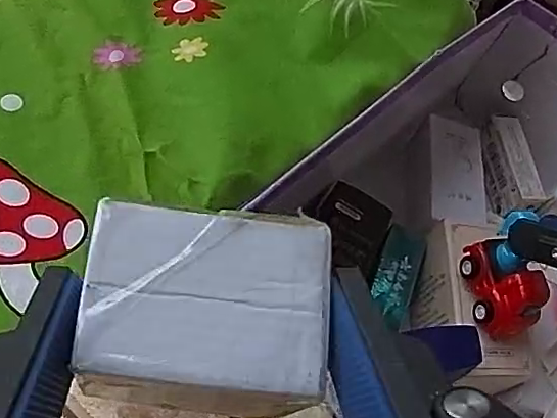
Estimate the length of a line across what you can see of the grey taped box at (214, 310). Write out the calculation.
Physical size ≈ 4.3 cm
Endpoints: (81, 298), (327, 321)
Apparent size = √((327 - 81)² + (321 - 298)²) = 247 px
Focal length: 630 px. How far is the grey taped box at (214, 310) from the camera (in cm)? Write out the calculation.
Distance from the camera = focal length × physical size / apparent size = 630 × 4.3 / 247 = 11.0 cm
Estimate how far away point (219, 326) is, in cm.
10.4
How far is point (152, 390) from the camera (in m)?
0.104
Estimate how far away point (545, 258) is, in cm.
25.9
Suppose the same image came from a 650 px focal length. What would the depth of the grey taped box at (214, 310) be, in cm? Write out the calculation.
Distance from the camera = focal length × physical size / apparent size = 650 × 4.3 / 247 = 11.3 cm
